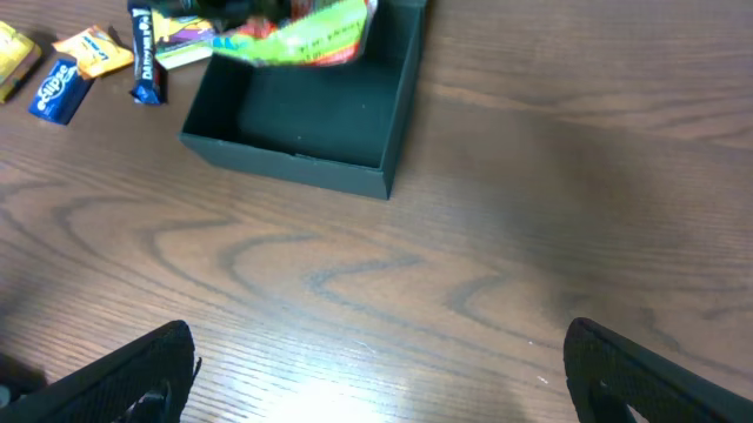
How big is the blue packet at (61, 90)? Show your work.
Physical size: about 7.1 cm
Opposite edges: (45, 119), (76, 67)
Size in pixels = sqrt((76 - 45)^2 + (119 - 67)^2) = 61 px
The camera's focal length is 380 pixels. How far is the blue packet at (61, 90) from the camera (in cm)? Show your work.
Depth = focal length * physical size / size in pixels = 380 * 7.1 / 61 = 44.2 cm
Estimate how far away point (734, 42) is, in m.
0.417
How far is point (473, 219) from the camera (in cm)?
38.6
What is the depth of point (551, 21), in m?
0.445
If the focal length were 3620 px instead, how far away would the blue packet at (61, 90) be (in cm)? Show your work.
Depth = focal length * physical size / size in pixels = 3620 * 7.1 / 61 = 421.3 cm
